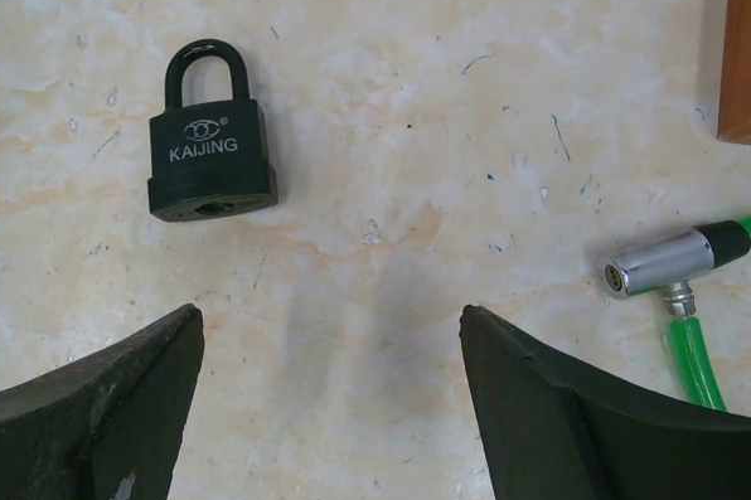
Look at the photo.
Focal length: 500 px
Query: aligned with the black padlock within 0.9in? Answer in JSON.
Result: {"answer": false}
Query: what's the forward distance to the black padlock from the fingertips along the tool axis
I need it in inches. Answer in JSON.
Result: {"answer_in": 3.4}
